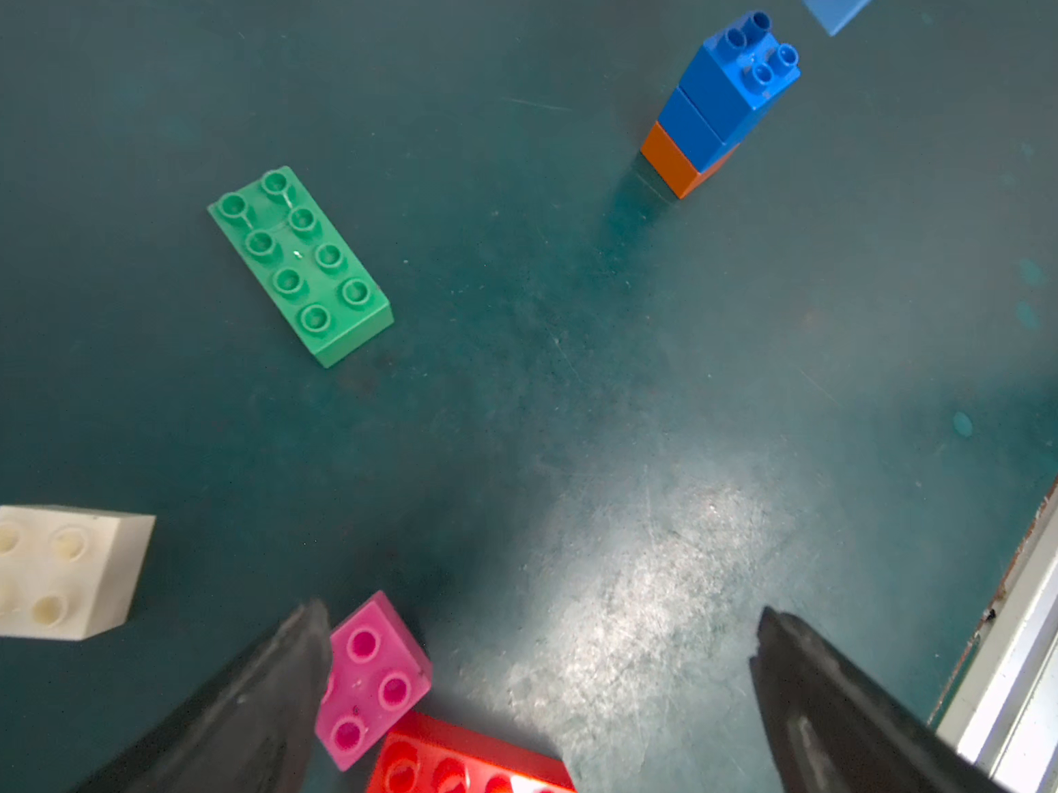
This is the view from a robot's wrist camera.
(1) Using top-left origin pixel coordinates, which of the cream brick at pixel (50,572) or the long green brick at pixel (299,265) has the maximum vertical coordinate?
[A] the long green brick
[B] the cream brick
Solution: B
(2) Pushed sideways the long way to the frame's border, which border does the cream brick at pixel (50,572) hit, right or left?
[A] right
[B] left
Solution: A
(3) Which way, leftward or rightward in the camera's view, must the cream brick at pixel (50,572) be slid to knock into the long red brick at pixel (469,763)?
[A] rightward
[B] leftward
Solution: A
(4) Passing an item from the spot of the long green brick at pixel (299,265) to the spot of the long red brick at pixel (469,763), which image direction does it move: right or left?
[A] left
[B] right
Solution: B
(5) Moving sideways at a steady speed, the long green brick at pixel (299,265) would exit the picture quickest by heading which way, right or left?
[A] right
[B] left
Solution: B
